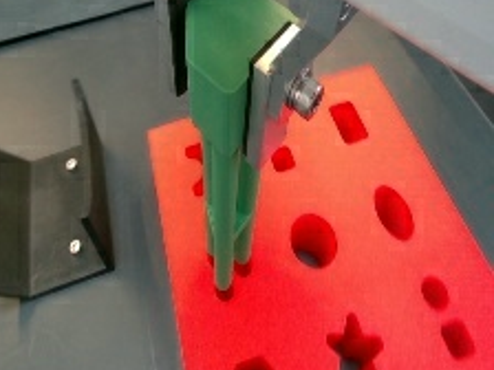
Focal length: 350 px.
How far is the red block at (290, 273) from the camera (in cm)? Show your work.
Real size: about 22.7 cm
Opposite edges: (172, 292), (475, 244)
Size in the image = sqrt((475 - 172)^2 + (292 - 244)^2) = 307 px
Distance = focal length * real size / size in the image = 350 * 22.7 / 307 = 25.9 cm
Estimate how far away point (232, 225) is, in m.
0.175
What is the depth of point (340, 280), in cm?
24.9
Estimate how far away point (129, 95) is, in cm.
41.1
